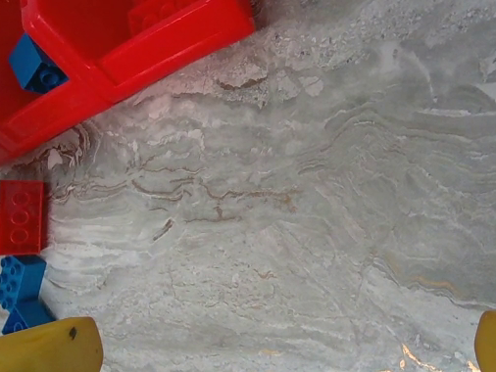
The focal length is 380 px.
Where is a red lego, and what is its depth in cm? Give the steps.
Pixel: (14, 232)
Endpoints: (11, 181), (11, 255)
Apparent size = 255 - 181 = 74 px
True size ≈ 6.3 cm
Distance = focal length × true size / apparent size = 380 × 6.3 / 74 = 32.4 cm
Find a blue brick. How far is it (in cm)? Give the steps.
Pixel: (21, 278)
Endpoints: (11, 310), (25, 255)
Apparent size = √((25 - 11)² + (310 - 255)²) = 57 px
True size ≈ 4.9 cm
Distance = focal length × true size / apparent size = 380 × 4.9 / 57 = 32.7 cm
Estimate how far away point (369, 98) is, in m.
0.213
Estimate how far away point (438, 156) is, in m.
0.195
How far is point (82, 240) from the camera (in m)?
0.322
